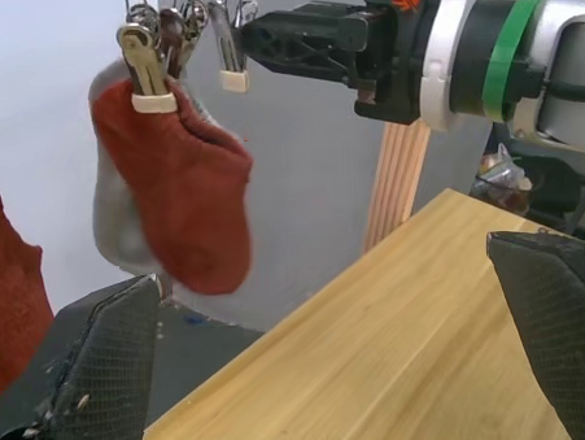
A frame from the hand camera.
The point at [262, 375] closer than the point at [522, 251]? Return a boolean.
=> false
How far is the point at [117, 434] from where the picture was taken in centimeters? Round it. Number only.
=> 8
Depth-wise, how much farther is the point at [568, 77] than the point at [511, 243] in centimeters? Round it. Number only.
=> 10
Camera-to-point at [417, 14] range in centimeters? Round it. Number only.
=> 22
